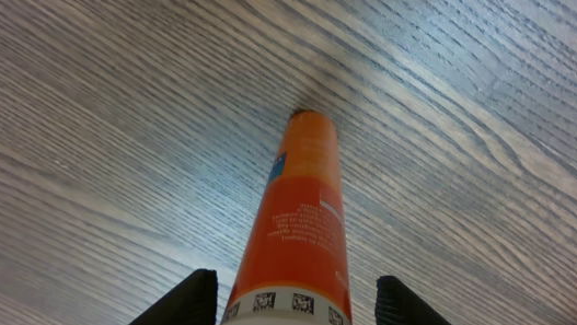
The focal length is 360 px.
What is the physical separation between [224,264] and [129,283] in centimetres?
7.0

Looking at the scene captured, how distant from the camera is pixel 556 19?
5.88 inches

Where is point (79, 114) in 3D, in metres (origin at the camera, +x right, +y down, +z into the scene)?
(-0.111, -0.026, 0.190)

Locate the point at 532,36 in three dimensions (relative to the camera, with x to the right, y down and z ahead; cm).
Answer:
(10.7, -5.5, 15.3)

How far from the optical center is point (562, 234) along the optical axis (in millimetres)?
190

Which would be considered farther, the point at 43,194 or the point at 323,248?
the point at 43,194

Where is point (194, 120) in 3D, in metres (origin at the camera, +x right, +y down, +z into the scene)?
(-0.049, -0.022, 0.185)

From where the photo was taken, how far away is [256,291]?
0.073m

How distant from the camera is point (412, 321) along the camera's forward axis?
6.7 centimetres

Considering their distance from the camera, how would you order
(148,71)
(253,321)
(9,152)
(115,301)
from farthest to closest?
(115,301) > (9,152) > (148,71) > (253,321)

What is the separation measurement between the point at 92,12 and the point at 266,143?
0.339ft

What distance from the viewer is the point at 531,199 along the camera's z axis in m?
0.184

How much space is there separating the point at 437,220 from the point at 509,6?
4.30 inches

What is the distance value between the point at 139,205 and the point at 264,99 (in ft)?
0.328

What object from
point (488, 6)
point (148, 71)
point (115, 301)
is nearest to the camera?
point (488, 6)

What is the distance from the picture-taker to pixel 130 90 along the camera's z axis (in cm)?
18.2

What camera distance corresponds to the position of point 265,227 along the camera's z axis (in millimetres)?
96

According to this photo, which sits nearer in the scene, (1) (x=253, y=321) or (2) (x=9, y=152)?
(1) (x=253, y=321)

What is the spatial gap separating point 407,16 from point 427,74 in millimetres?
28

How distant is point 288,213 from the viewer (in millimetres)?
99

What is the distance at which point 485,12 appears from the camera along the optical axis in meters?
0.151

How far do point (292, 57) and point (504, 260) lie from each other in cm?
16.4
